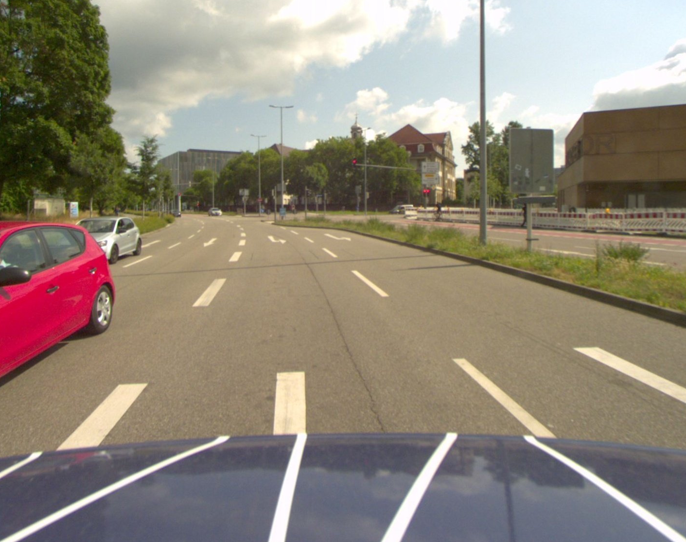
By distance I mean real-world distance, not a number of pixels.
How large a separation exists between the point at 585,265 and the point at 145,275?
432 inches

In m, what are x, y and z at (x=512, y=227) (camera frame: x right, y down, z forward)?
(11.23, -3.08, 30.99)

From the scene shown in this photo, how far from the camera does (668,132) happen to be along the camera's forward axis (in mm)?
28847

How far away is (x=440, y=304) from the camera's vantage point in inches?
297

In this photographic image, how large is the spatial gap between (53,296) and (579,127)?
37.4 metres

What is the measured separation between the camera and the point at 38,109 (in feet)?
82.5

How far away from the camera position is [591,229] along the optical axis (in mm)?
26134

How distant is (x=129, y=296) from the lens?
8573mm

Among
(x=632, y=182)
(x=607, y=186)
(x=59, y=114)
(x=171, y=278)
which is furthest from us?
(x=607, y=186)

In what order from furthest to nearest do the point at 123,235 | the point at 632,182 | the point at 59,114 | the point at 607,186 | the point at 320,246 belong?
1. the point at 607,186
2. the point at 632,182
3. the point at 59,114
4. the point at 320,246
5. the point at 123,235

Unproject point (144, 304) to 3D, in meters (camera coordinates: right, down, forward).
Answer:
(-3.62, 0.59, 7.82)

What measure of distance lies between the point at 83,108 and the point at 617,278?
1216 inches

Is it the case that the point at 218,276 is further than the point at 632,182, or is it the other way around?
the point at 632,182

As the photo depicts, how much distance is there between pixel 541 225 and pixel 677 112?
10.5 m

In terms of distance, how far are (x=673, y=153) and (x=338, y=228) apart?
21367 millimetres

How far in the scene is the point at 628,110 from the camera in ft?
96.1

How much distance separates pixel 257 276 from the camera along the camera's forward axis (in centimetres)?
1061

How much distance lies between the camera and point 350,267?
12.0m

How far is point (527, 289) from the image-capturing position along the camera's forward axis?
8560 millimetres

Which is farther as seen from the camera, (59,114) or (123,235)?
(59,114)

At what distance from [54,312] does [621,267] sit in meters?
10.3

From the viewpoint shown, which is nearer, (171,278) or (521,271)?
(521,271)

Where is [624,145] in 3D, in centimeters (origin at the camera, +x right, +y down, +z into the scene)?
(1806, -828, 2970)
